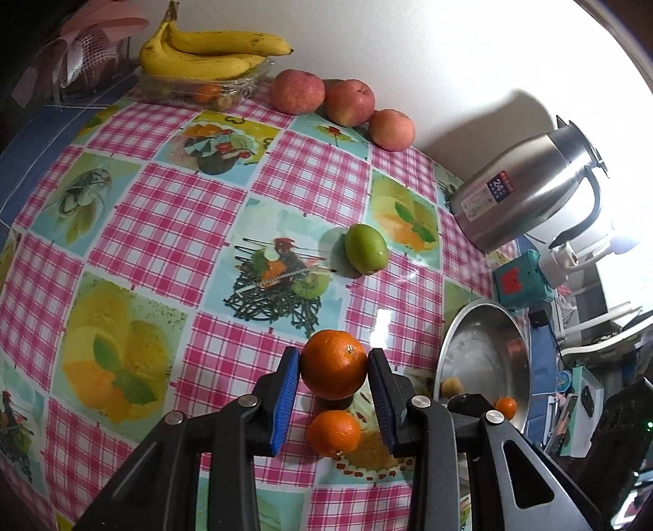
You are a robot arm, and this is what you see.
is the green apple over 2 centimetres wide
yes
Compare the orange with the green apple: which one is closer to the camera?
the orange
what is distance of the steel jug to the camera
about 24.4 centimetres
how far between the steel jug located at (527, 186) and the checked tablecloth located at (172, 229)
about 42.3 centimetres
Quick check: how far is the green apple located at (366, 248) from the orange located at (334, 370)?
about 13.5 centimetres
